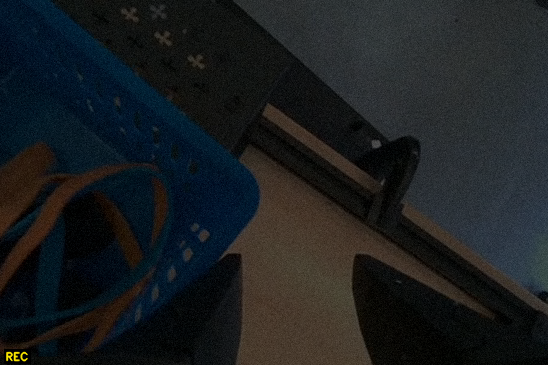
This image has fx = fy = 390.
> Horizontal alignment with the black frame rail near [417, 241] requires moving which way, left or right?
right
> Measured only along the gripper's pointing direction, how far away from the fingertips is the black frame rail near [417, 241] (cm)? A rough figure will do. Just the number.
20
